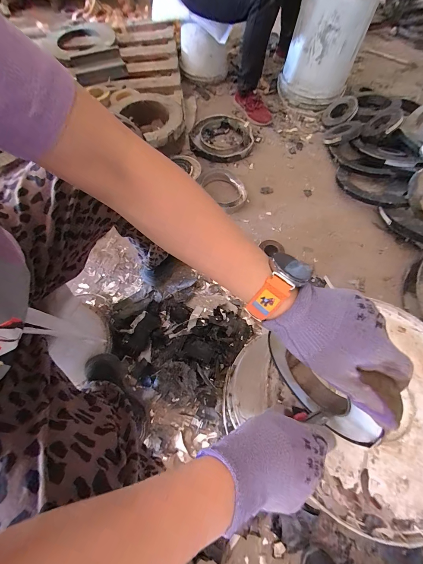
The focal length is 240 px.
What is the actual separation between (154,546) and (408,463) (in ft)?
1.037

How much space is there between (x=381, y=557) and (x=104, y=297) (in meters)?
0.965

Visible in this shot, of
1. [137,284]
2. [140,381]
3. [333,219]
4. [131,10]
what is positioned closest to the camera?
[140,381]

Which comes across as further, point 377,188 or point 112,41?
point 112,41

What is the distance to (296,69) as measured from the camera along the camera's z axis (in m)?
1.087

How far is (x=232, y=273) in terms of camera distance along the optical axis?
0.794 ft

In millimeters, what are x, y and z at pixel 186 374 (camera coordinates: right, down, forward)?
(-65, 243, 636)

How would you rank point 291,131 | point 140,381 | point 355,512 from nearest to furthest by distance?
point 355,512
point 140,381
point 291,131

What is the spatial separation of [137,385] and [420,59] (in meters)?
2.022

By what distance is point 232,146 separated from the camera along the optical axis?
1072 mm

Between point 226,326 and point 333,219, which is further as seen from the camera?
point 333,219

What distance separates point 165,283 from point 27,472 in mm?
610

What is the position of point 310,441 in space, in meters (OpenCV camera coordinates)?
(0.093, 0.150, 0.228)

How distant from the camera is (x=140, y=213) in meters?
0.235

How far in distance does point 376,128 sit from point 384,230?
467 mm

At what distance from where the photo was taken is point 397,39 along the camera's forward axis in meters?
1.323

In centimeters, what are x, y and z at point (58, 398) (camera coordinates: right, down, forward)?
(-19.8, 15.1, 31.4)

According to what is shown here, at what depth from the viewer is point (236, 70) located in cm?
122.0

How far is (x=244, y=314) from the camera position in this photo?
0.766m

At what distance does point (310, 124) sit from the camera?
1.136 metres

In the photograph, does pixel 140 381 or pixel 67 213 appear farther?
pixel 140 381

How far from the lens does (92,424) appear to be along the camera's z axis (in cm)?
30.0

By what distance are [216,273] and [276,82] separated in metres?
1.333
